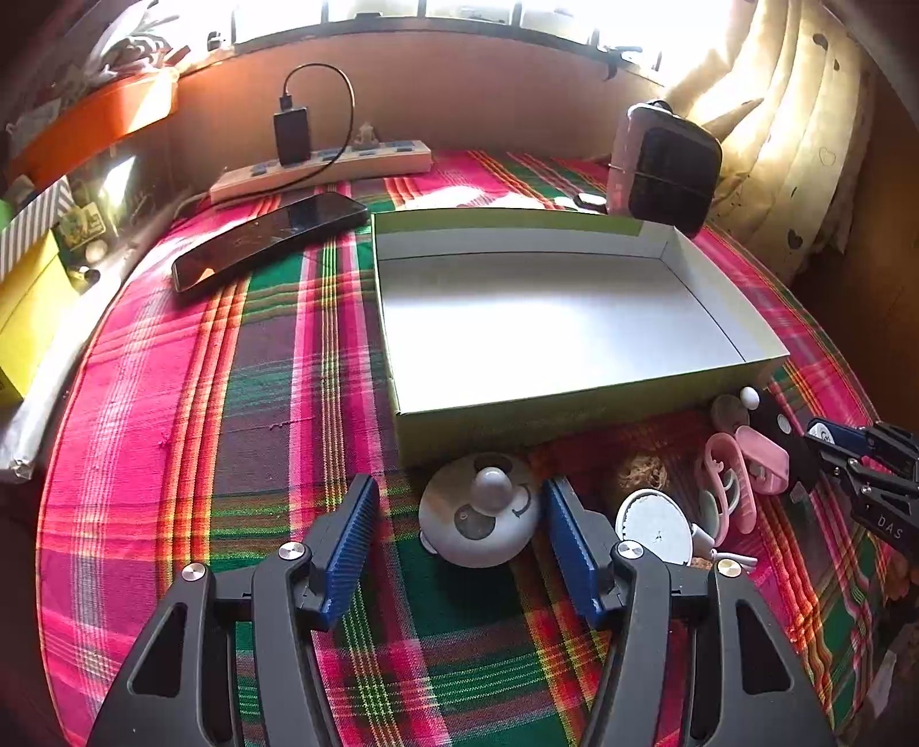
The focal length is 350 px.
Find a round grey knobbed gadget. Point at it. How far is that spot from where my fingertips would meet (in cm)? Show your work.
Where the fingertips would meet: pixel (459, 483), depth: about 13.1 cm
Round grey knobbed gadget: pixel (480, 518), depth: about 10.6 cm
Forward = object depth - fingertip depth = 10.6 - 13.1 = -2.5 cm
Right of the fingertips: about 0.7 cm
Down from the fingertips: about 0.5 cm
Total distance = sqrt(forward^2 + right^2 + down^2) = sqrt((-2.5)^2 + 0.7^2 + 0.5^2) = 2.6 cm
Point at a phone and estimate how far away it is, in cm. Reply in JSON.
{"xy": [270, 239], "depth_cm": 21.4}
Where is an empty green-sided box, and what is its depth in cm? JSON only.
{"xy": [552, 322], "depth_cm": 19.0}
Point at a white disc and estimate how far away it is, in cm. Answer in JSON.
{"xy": [655, 526], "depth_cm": 9.2}
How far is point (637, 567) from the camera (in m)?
0.066
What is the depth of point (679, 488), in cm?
13.4
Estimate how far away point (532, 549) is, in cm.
11.7
